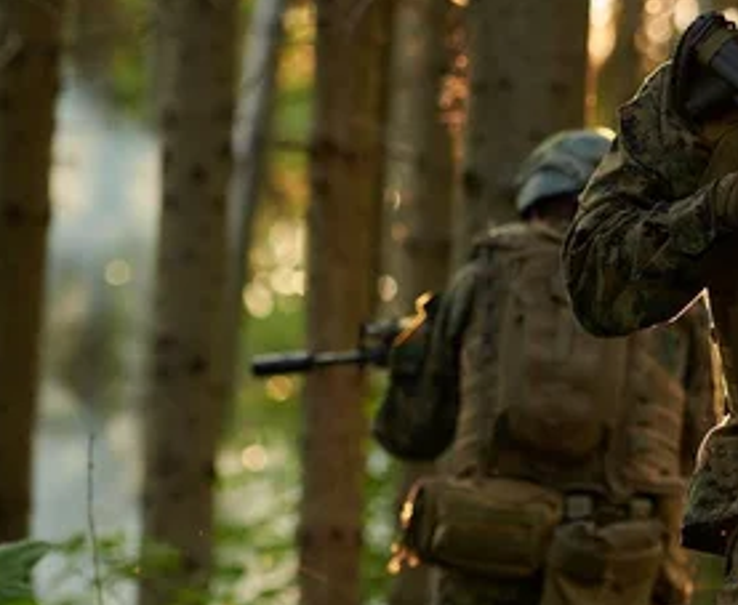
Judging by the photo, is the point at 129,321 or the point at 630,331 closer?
the point at 630,331

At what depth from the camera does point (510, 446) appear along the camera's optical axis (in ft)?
27.3

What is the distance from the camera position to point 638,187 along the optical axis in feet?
19.0

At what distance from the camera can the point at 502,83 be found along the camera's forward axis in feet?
30.0

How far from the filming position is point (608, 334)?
19.2 ft

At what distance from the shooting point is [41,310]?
1176cm

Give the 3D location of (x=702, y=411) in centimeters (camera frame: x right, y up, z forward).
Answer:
(96, -31, 852)

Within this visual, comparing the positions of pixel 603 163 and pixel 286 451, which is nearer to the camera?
pixel 603 163

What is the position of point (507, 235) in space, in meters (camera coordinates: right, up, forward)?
(0.39, 0.19, 8.34)

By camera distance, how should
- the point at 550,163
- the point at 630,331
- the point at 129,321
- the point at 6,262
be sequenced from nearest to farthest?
1. the point at 630,331
2. the point at 550,163
3. the point at 6,262
4. the point at 129,321

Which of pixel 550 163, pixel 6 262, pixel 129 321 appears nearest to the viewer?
pixel 550 163

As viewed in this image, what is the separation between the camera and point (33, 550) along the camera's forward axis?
7102 mm

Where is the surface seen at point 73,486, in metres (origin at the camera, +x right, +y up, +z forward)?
(-3.33, -2.07, 33.60)

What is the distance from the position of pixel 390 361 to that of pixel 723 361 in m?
3.23

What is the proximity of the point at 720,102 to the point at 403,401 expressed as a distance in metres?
3.14

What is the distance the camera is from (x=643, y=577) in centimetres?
831

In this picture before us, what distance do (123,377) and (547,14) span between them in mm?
29535

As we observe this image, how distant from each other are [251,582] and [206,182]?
1338 cm

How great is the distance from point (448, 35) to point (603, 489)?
5.61 meters

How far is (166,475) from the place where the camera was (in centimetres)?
1251

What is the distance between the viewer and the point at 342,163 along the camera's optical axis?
13.0 m

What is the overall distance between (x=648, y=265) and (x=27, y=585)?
7.13 ft

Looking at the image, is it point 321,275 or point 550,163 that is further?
point 321,275
